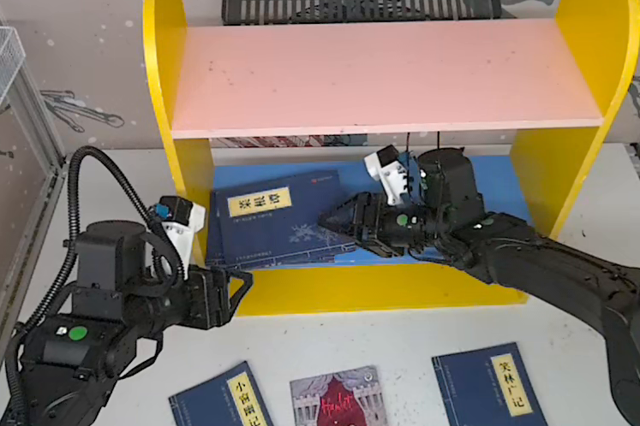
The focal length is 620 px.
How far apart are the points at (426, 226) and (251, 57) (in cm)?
30.5
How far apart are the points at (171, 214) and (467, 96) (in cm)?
36.9
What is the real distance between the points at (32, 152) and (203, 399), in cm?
63.4
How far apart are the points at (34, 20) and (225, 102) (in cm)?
50.7
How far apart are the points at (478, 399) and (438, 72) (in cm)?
47.2
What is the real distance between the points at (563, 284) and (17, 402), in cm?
49.3
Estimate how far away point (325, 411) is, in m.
0.889
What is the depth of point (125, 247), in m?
0.598
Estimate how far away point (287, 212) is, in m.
0.908
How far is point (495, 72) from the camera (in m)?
0.762
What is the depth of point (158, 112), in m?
0.669
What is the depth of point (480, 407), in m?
0.891
